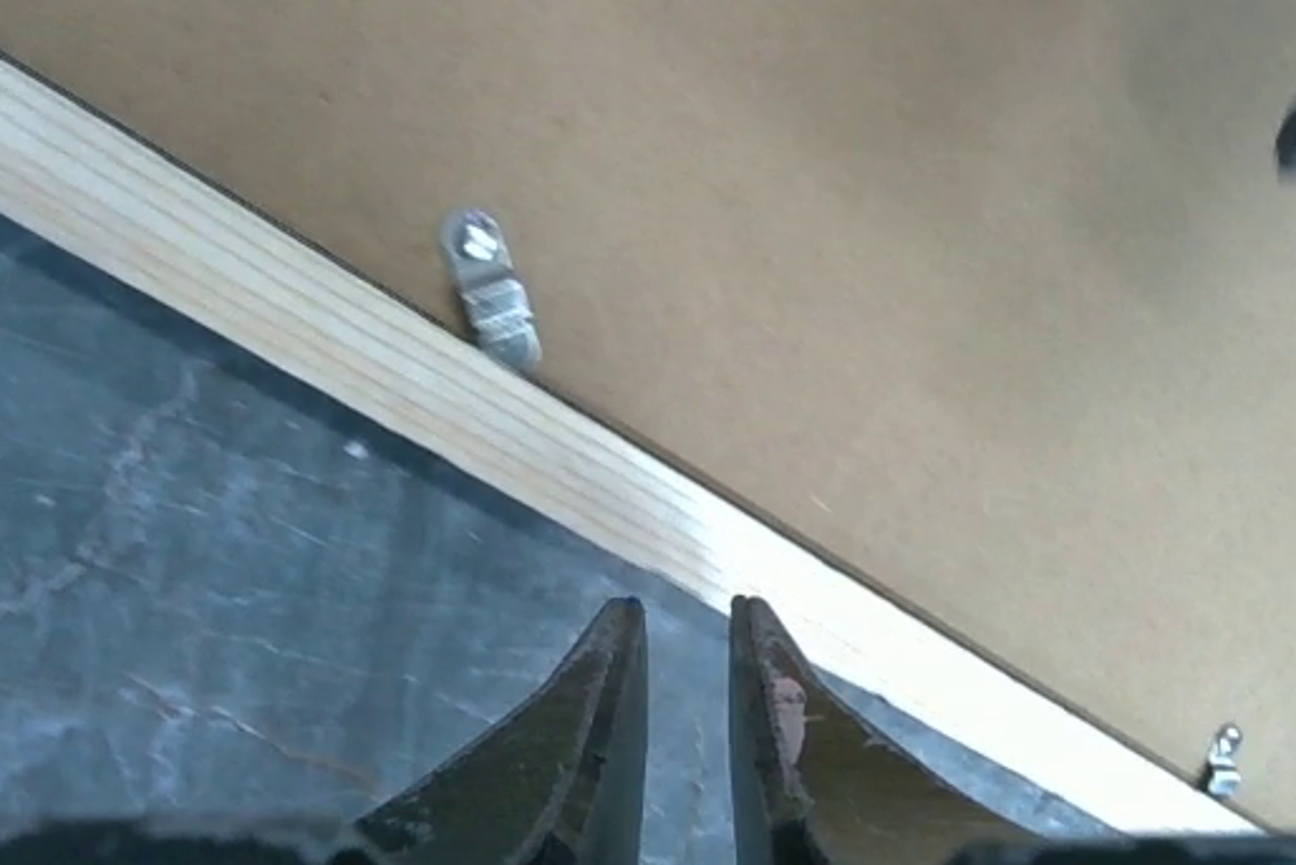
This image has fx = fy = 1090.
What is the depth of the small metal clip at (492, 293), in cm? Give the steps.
True size ≈ 2.3 cm
Edges: (459, 210), (523, 369)
Apparent size = √((523 - 459)² + (369 - 210)²) = 171 px
Depth = focal length × true size / apparent size = 1090 × 2.3 / 171 = 14.7 cm
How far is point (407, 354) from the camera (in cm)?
13.7
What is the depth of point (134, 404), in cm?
14.4
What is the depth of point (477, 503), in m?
0.166
